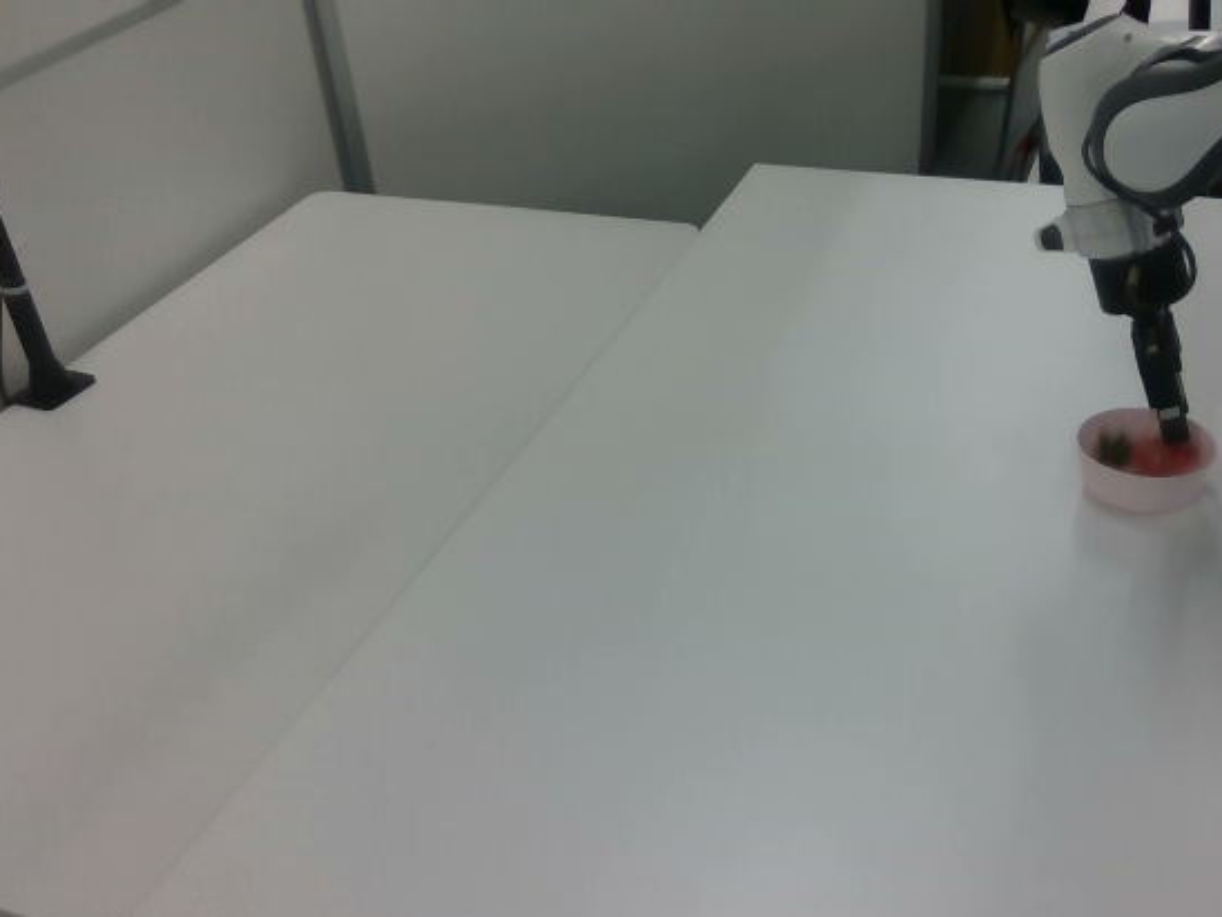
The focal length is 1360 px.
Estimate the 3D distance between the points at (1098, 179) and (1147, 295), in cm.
10.7
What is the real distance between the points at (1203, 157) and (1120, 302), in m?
0.199
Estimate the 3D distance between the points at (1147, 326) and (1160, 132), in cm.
22.0
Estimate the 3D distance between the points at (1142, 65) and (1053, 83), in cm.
6.8
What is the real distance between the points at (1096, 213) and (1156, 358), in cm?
13.0
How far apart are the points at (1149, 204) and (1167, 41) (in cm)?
14.0
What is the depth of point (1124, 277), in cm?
113.6
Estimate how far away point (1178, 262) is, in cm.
113.8
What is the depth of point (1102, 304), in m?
1.171
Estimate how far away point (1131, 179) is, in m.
0.993
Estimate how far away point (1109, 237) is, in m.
1.119
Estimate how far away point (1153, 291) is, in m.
1.134
